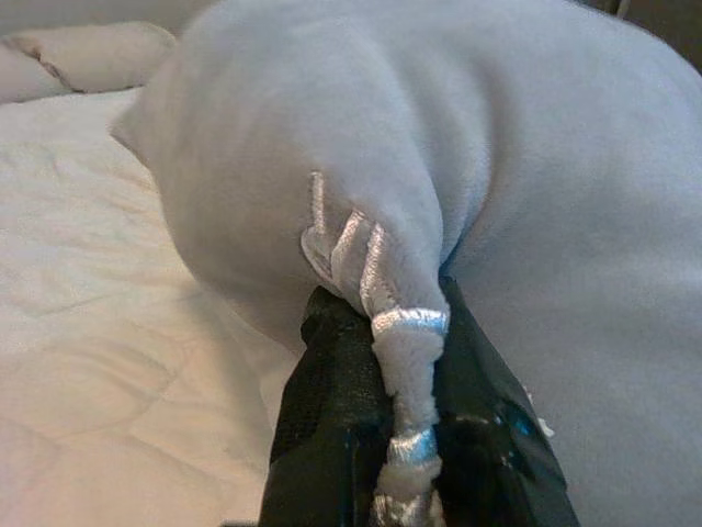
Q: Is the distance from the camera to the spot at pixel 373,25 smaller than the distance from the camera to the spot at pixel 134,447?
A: Yes
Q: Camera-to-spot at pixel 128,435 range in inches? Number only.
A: 12.0
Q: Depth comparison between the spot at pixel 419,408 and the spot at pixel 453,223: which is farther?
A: spot at pixel 453,223
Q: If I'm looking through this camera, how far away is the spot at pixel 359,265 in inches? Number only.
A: 2.7
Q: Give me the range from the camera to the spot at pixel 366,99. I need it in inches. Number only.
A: 3.6
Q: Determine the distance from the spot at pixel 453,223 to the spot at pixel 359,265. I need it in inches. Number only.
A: 1.3
